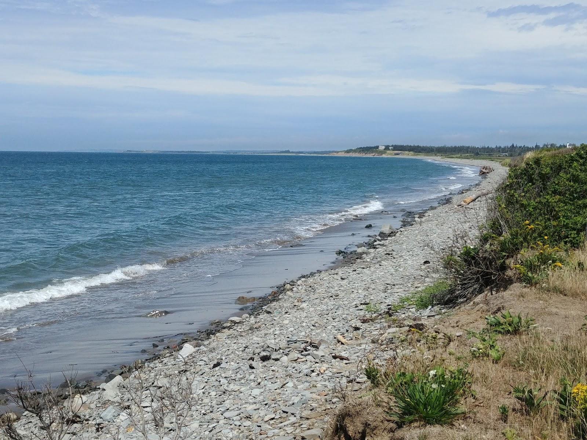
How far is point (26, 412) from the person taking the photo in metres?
7.68

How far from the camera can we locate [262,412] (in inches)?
236

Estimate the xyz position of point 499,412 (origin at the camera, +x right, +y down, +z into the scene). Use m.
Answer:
(1.95, 1.83, 4.51)

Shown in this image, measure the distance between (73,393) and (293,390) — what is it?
3.94m

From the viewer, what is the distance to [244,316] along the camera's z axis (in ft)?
38.8

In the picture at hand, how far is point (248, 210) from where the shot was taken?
34.4m

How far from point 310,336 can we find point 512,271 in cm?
387

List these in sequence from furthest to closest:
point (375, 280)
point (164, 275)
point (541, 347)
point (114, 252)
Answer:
point (114, 252) > point (164, 275) > point (375, 280) > point (541, 347)

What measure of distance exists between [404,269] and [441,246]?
347 centimetres

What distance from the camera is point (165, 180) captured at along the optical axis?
65.2 m

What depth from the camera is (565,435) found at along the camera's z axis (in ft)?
13.0

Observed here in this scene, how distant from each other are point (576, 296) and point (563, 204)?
559cm

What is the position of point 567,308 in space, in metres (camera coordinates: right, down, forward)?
(3.96, 1.28, 6.88)

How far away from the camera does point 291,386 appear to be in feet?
21.7

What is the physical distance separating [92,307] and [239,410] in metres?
8.92

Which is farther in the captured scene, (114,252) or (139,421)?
(114,252)

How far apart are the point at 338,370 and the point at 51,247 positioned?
17.6 m

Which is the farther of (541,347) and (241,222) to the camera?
(241,222)

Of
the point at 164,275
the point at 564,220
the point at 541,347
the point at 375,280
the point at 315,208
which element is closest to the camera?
the point at 541,347

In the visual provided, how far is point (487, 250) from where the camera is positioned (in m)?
8.98

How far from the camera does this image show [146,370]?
8.66m

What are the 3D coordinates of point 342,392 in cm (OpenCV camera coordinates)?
(53, 187, 516)
